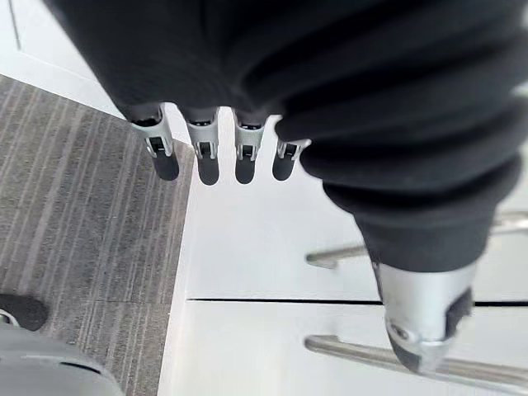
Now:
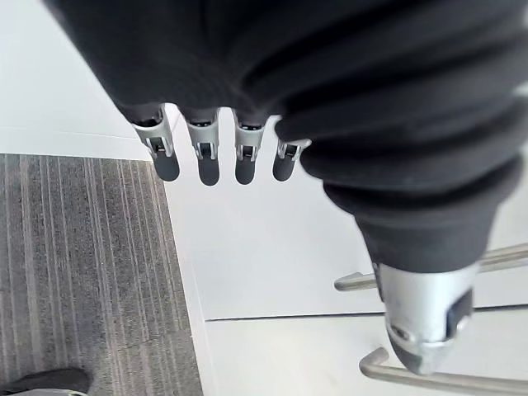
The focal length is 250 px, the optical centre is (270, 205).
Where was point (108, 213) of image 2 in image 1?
[135, 176]
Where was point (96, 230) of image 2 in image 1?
[118, 186]
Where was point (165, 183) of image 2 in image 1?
[192, 166]
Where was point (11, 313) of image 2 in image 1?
[20, 232]
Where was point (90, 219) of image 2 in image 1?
[118, 176]
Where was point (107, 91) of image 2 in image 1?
on the gripper
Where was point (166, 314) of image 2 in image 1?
[153, 284]
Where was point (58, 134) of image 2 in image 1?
hidden
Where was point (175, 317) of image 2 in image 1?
[160, 289]
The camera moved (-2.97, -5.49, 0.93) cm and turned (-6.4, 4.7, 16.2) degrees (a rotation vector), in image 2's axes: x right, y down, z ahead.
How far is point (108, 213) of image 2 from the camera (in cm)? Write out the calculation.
Match in image 1: (135, 176)
Lens distortion: small
Without the rotation = (135, 176) rotated by (6.4, -4.7, -16.2) degrees = (99, 190)
Disparity in y = 190 - 213 = -23 px
Pixels from centre = 190 - 205 = -15 px
Depth = (focal length * move down - pixels from centre * move ahead) / disparity = (250 * (-5.49) - (-15) * 0.93) / (-23) = (-1372.5 - (-13.95)) / (-23) = -1358.55 / (-23) = 59.1 cm
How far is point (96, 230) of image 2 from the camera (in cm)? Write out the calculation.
Match in image 1: (118, 186)
Lens distortion: small
Without the rotation = (118, 186) rotated by (6.4, -4.7, -16.2) degrees = (84, 205)
Disparity in y = 205 - 230 = -25 px
Pixels from centre = 205 - 205 = 0 px
Depth = (focal length * move down - pixels from centre * move ahead) / disparity = (250 * (-5.49) - 0 * 0.93) / (-25) = (-1372.5 - 0) / (-25) = -1372.5 / (-25) = 54.9 cm
